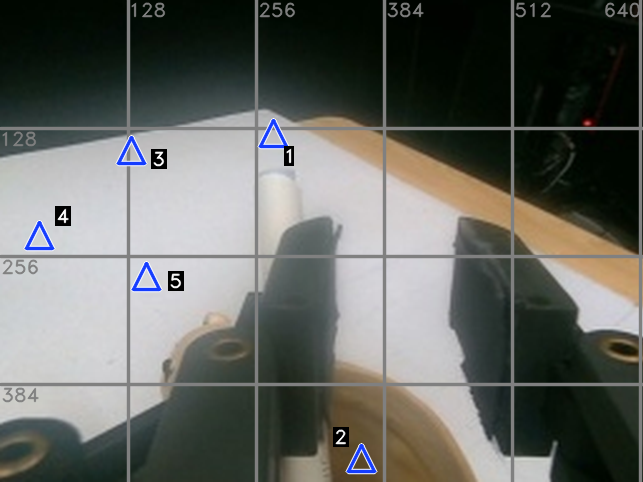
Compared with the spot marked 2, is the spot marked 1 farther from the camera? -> yes
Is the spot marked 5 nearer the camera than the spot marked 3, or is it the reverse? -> spot marked 5
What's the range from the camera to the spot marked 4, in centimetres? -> 34.1
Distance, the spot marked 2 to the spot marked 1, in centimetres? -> 39.1
